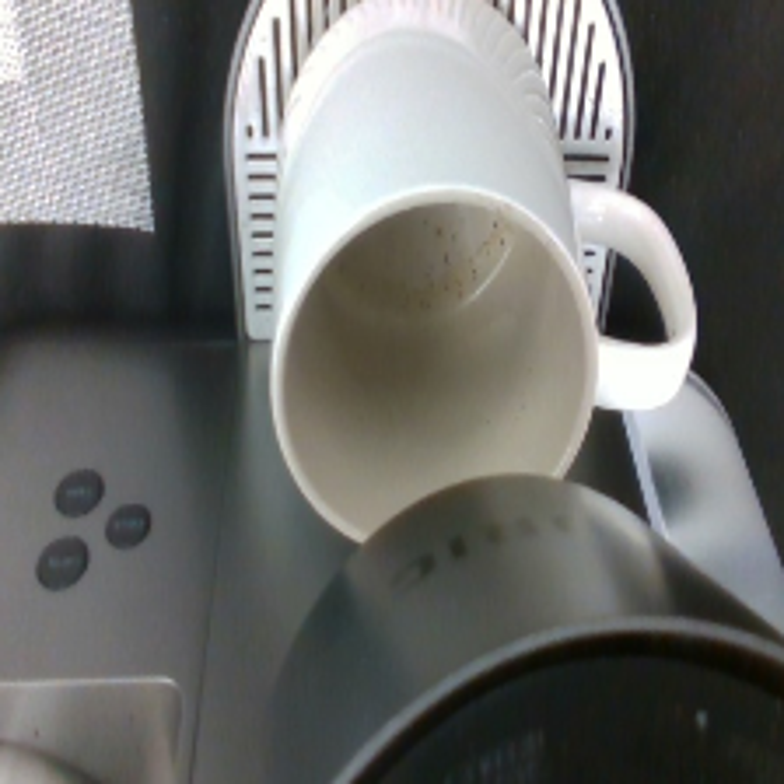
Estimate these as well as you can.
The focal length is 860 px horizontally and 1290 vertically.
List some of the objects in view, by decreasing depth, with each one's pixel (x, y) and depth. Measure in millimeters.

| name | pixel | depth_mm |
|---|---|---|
| white mug | [435, 330] | 331 |
| gray coffee machine | [162, 561] | 288 |

